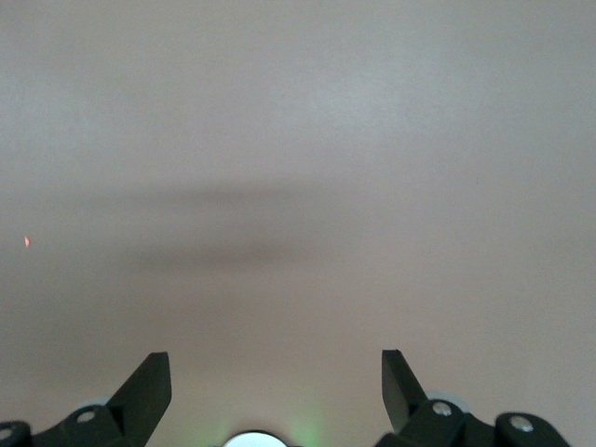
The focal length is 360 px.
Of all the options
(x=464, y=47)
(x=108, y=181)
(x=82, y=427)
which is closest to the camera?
(x=82, y=427)

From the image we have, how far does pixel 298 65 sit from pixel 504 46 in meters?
0.312

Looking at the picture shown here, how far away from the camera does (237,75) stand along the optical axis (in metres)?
0.555

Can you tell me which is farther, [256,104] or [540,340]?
[540,340]

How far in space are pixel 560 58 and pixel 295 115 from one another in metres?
0.411

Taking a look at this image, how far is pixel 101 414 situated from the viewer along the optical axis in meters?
0.104

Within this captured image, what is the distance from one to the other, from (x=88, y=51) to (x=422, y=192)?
57.1cm

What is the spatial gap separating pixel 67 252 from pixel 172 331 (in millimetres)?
229

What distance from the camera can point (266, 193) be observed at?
0.595m

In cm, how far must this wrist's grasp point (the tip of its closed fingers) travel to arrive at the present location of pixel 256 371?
55.1

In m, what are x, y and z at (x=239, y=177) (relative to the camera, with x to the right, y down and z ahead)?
(-0.099, -0.078, 0.590)

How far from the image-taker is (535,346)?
649 mm

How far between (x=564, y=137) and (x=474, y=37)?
21.6 cm

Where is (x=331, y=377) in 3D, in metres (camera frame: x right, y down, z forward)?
(0.057, 0.284, 0.668)

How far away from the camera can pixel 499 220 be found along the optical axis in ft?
1.966

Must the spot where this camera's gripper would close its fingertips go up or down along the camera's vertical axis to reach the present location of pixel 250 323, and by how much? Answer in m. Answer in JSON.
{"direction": "down", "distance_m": 0.117}

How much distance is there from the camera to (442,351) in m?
0.654

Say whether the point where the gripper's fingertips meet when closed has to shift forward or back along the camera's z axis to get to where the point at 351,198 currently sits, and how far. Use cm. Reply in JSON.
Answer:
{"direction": "forward", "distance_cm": 43.1}

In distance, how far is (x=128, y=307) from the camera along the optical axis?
644 millimetres

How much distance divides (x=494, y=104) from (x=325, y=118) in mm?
264

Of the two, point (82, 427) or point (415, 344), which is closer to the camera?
point (82, 427)

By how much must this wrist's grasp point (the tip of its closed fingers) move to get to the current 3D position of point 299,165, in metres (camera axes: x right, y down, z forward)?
(0.009, -0.156, 0.420)

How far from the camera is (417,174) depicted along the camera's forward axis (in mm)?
585

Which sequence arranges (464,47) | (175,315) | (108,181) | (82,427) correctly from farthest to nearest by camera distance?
(175,315)
(108,181)
(464,47)
(82,427)

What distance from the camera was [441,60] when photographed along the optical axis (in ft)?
1.789

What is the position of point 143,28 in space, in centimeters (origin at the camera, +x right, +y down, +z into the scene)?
(-23.7, -29.8, 54.2)
